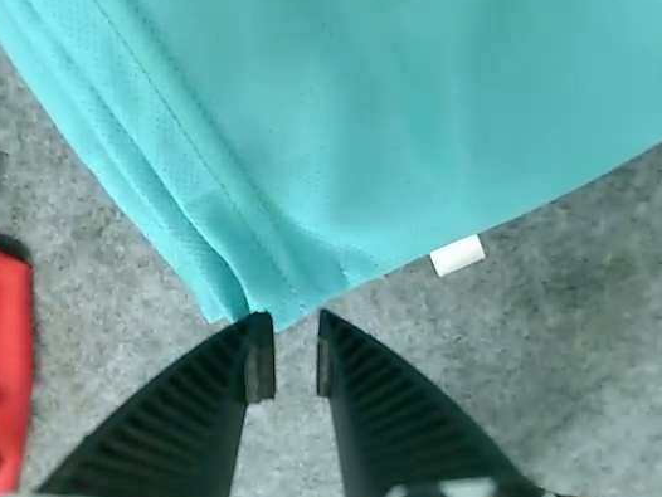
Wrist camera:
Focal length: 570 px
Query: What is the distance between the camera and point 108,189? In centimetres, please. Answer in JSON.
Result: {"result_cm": 13.6}
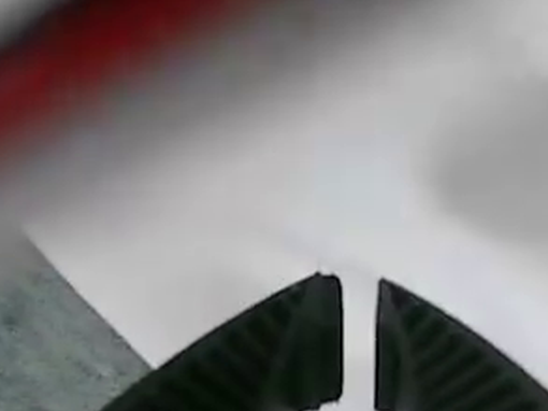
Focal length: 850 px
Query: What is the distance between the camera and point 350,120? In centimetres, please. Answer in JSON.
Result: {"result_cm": 15.9}
